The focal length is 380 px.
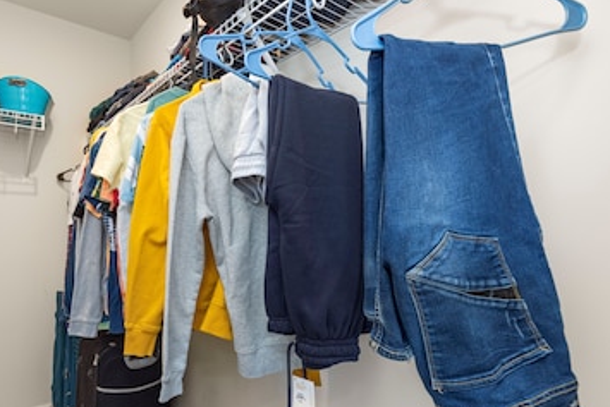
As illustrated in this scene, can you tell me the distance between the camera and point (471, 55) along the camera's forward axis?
748mm

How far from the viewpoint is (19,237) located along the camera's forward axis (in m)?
1.91

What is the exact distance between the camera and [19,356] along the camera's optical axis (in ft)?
6.02

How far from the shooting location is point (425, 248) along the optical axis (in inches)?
24.2

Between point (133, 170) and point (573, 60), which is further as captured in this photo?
point (133, 170)

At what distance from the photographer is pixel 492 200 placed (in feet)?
2.15

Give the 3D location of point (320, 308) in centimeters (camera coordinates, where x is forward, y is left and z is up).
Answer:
(78, -2, -22)

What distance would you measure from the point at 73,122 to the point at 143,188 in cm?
166

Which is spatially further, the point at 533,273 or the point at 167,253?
the point at 167,253

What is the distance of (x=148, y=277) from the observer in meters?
0.95

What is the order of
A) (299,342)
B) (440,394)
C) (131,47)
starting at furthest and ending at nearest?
(131,47) > (299,342) > (440,394)

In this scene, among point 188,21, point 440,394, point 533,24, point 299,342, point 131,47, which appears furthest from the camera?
point 131,47

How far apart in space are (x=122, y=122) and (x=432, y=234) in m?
1.12

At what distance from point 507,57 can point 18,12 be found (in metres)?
2.48

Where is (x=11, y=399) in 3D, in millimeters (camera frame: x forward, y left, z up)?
(1767, 1752, -1167)

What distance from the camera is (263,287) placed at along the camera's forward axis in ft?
3.00

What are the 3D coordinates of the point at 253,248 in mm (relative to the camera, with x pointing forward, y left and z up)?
(962, 149, -120)

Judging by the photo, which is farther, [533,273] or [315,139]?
[315,139]

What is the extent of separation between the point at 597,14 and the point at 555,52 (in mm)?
72

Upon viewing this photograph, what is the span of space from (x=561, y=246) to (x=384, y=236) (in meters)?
0.44

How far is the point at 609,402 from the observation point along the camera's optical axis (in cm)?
81

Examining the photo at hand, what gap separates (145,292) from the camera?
937 millimetres

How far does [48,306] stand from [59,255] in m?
0.33
